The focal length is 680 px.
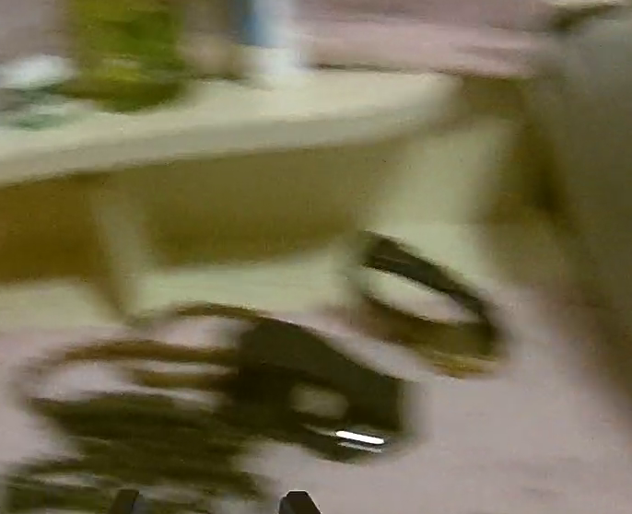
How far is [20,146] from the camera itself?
307mm

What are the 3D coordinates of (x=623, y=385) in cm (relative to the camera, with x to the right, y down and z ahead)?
(13.2, 5.0, 26.8)

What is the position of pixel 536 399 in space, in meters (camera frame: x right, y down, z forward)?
(0.092, 0.056, 0.269)

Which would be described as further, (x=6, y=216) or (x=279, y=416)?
(x=6, y=216)

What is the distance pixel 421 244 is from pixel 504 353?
0.401ft

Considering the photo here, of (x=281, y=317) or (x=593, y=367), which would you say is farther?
(x=281, y=317)

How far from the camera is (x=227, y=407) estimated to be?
25.5 centimetres

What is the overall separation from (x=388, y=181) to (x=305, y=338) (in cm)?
17.9

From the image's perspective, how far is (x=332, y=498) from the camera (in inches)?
9.19

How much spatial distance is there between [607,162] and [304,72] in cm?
15.3

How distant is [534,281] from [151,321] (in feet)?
0.654

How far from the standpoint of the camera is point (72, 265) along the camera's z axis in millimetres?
405

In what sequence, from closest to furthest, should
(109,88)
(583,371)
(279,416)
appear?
(279,416)
(583,371)
(109,88)

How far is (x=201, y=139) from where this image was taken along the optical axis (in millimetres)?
296

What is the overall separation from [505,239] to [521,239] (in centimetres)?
1.1

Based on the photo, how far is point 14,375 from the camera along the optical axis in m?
0.306

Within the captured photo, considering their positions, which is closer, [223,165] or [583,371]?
[583,371]

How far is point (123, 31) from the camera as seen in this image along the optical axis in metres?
0.303

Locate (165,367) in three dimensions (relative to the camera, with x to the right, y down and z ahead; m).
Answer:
(-0.068, 0.050, 0.305)

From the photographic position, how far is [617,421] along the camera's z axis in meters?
0.251

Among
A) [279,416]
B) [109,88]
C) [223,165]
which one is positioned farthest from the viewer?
[223,165]

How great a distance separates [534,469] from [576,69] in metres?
0.190

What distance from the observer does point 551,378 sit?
10.96 inches
